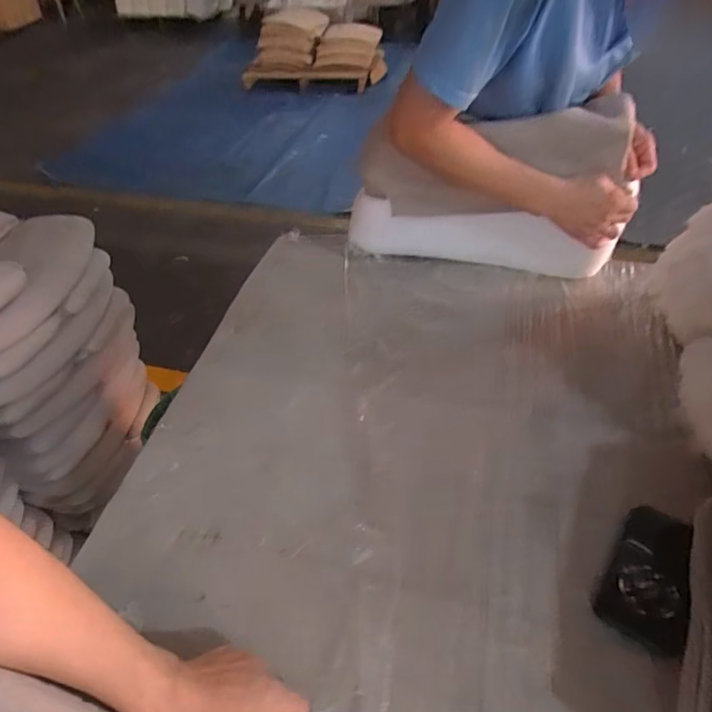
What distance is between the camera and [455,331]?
889 mm

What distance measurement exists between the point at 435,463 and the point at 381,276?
42.2 centimetres

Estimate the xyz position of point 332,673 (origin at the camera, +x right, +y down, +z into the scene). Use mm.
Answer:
(-24, 321, 478)

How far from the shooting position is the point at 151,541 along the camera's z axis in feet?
1.91

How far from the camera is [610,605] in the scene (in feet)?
1.77

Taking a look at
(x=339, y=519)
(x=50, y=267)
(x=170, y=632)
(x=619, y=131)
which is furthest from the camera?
(x=50, y=267)

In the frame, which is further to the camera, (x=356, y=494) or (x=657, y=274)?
(x=657, y=274)

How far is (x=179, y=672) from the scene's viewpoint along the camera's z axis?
0.38 metres

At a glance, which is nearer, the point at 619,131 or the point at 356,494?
the point at 356,494

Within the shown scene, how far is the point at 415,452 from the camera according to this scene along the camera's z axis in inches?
26.96

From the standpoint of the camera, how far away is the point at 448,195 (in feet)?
2.95

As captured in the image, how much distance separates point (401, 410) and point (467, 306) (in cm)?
29.0

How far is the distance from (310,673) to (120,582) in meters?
0.24

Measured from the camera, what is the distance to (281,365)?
2.629ft

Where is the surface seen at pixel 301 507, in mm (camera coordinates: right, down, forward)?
(-71, 197, 627)

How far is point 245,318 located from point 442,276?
38.0 centimetres

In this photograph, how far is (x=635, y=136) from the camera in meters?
0.85

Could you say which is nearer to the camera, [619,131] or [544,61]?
[544,61]

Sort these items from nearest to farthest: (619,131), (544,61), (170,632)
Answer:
(170,632)
(544,61)
(619,131)

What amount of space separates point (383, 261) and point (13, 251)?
78.8cm

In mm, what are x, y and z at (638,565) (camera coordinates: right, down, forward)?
(312, 236, 571)

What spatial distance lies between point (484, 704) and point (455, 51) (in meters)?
0.76

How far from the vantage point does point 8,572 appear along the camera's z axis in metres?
0.32
